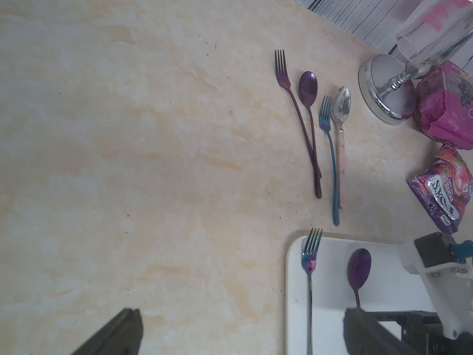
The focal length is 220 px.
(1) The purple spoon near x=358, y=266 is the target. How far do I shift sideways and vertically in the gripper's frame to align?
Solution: Right 182 millimeters, then down 148 millimeters.
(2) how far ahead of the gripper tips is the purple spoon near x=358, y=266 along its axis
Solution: 166 millimeters.
